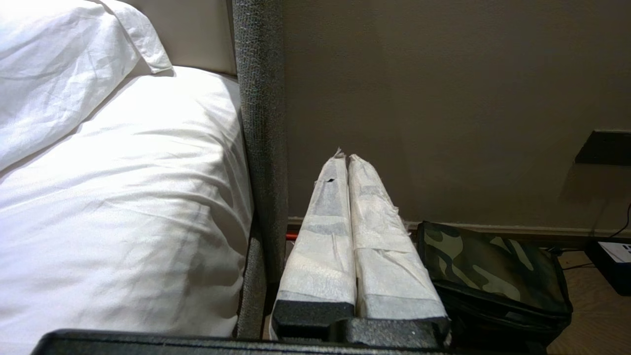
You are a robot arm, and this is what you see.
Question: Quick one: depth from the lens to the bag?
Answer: 0.730 m

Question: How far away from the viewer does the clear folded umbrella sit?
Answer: The camera can't see the clear folded umbrella from here.

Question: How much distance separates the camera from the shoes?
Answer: I don't see the shoes anywhere in the frame.

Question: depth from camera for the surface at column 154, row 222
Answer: 0.283 m

